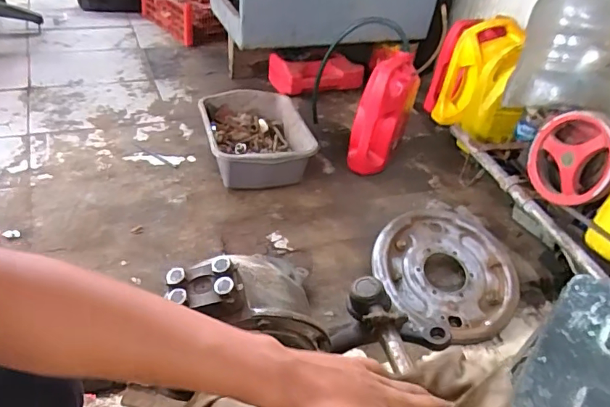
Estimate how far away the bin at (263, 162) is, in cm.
129.5
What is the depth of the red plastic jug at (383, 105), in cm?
126.7
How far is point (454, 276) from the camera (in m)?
0.967
